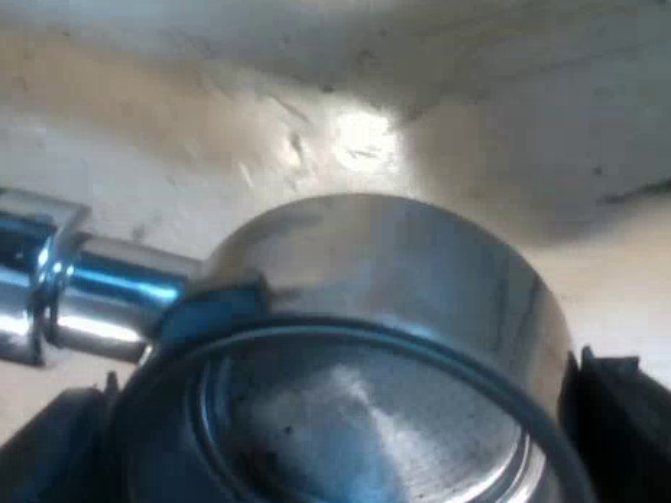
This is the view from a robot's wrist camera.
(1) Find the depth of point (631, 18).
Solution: About 0.147m from the camera.
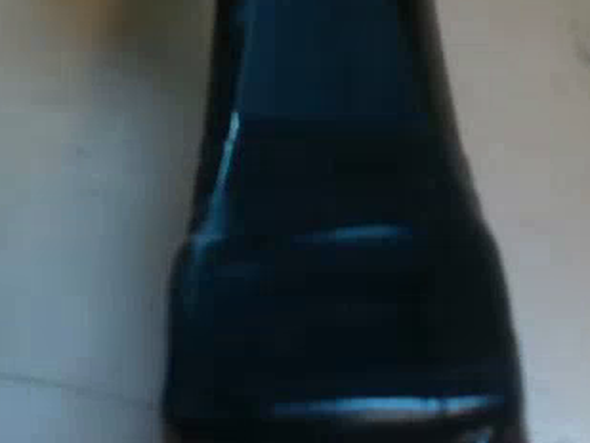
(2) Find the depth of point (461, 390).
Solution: About 0.085m from the camera.
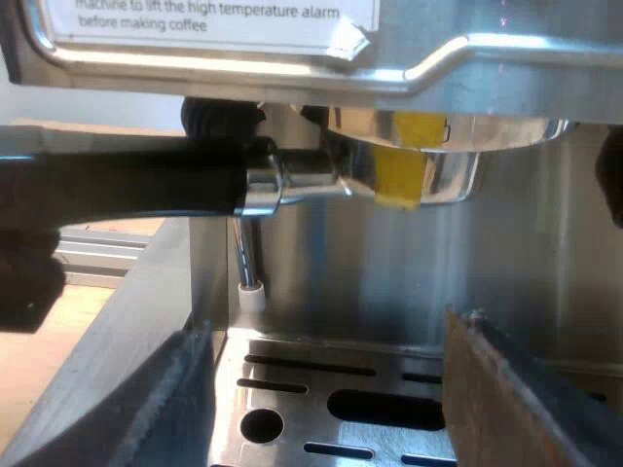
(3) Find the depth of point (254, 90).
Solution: About 0.134m from the camera.
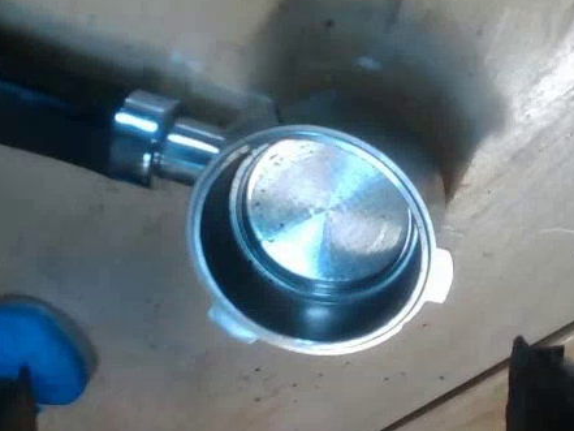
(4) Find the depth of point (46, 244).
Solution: About 0.284m from the camera.
